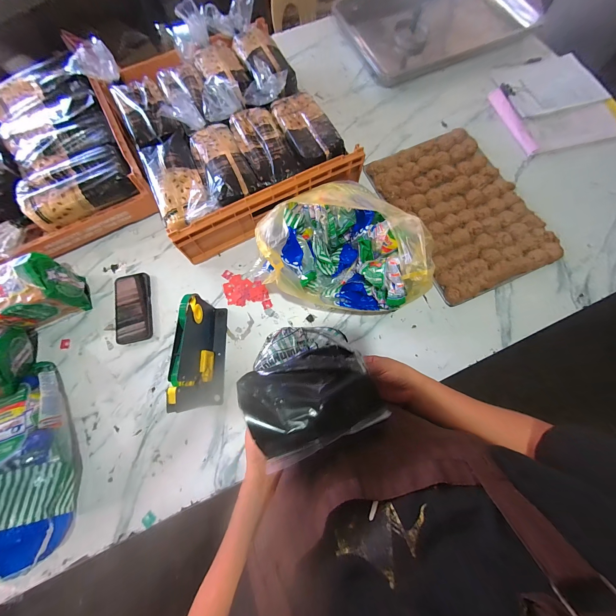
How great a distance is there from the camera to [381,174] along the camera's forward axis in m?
0.726

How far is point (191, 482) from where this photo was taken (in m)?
0.525

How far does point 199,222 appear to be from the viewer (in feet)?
1.815

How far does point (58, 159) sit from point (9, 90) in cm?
29.9

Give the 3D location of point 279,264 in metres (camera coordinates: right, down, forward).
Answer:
(-0.046, -0.070, 0.417)

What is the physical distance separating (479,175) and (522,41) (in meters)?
0.511

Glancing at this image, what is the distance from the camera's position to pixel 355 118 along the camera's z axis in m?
0.814

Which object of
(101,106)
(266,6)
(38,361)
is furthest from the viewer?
(266,6)

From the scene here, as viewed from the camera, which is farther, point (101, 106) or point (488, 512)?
point (101, 106)

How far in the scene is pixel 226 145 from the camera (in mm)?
604

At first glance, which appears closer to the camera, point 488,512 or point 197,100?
point 488,512

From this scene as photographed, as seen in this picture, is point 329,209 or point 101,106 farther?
point 101,106

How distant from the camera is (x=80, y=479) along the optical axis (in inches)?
20.91

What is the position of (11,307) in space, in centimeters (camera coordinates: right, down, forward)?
(-63.1, -0.1, 55.2)

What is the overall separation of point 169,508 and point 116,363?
0.328 meters

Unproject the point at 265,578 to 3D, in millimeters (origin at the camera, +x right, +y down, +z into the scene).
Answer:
(-32, 207, 199)

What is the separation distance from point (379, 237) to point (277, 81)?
0.492 meters

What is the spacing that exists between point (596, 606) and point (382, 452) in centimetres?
13.5

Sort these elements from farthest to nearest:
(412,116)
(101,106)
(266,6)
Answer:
1. (266,6)
2. (412,116)
3. (101,106)

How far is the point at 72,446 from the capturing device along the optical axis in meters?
0.534

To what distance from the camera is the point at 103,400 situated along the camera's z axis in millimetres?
573

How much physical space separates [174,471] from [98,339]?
0.362 m

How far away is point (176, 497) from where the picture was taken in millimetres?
520
